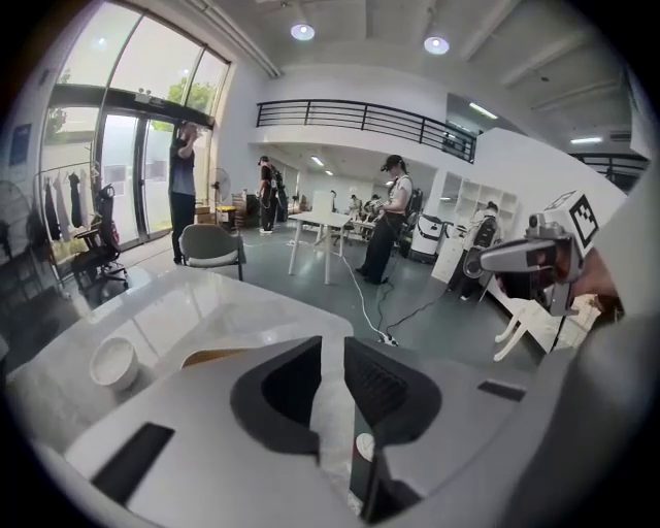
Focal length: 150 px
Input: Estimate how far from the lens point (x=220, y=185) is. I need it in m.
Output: 2.95
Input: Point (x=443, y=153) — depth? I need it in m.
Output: 2.84
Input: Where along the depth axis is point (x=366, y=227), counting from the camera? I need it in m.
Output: 3.93
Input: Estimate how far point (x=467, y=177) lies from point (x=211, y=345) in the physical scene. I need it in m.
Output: 5.08
